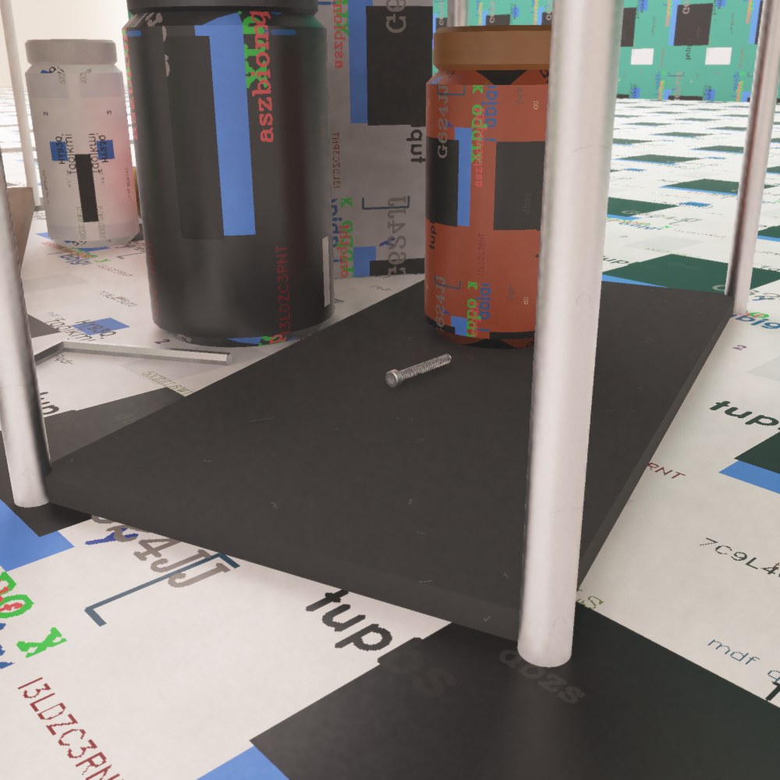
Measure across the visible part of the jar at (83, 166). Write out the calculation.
True size: about 13.0 cm
Endpoints: (70, 39), (92, 247)
Apparent size = sqrt((92 - 70)^2 + (247 - 39)^2) = 209 px
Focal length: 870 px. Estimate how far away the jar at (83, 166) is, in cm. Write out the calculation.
Depth = focal length * true size / apparent size = 870 * 13.0 / 209 = 54.1 cm
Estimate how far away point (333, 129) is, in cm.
47.4
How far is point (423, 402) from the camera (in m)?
0.299
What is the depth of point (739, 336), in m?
0.395
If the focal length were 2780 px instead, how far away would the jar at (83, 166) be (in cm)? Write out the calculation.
Depth = focal length * true size / apparent size = 2780 * 13.0 / 209 = 172.9 cm
